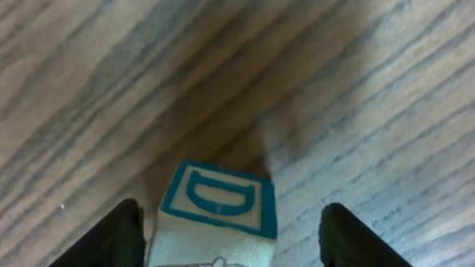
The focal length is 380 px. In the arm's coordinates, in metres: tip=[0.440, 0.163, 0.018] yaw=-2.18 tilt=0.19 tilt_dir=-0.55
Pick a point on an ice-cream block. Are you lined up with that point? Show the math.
Ice-cream block: pixel (213, 246)
Going straight down, the gripper lands at: (241, 221)
Offset right in the picture: about -0.007 m
Offset up in the picture: about -0.001 m
Picture right, in the arm's axes = (cos(yaw), sin(yaw)) = (cos(-2.18), sin(-2.18)) = (-0.572, -0.820)
Picture up, in the arm's axes = (-sin(yaw), cos(yaw)) = (0.820, -0.572)
Move = offset right * picture right + offset up * picture up = -0.007 * (-0.572, -0.820) + (-0.001) * (0.820, -0.572) = (0.003, 0.006) m
Goal = tip + move = (0.440, 0.163) + (0.003, 0.006) = (0.443, 0.169) m
Length of the move = sqrt(0.003^2 + 0.006^2) = 0.007 m
Lined up (within 0.02 m)? 0.007 < 0.02, so yes
